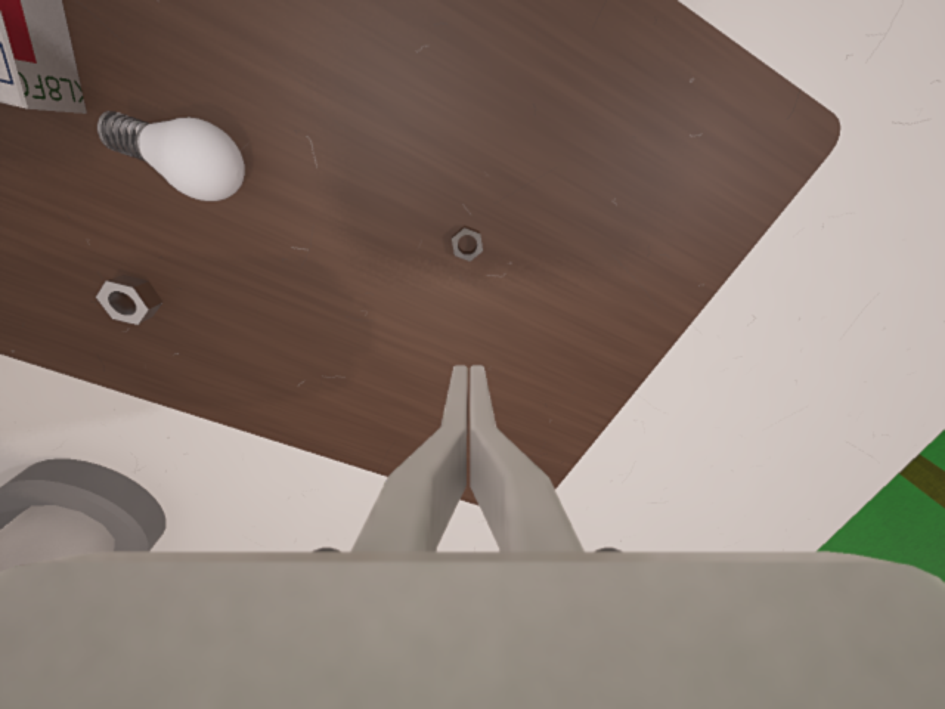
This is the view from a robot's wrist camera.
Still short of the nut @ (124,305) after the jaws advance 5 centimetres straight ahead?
Yep.

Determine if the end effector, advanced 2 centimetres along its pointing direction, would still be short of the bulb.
Yep.

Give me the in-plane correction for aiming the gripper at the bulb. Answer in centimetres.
10.0 left; 6.6 up

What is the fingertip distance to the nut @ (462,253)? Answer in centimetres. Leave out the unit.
8.0

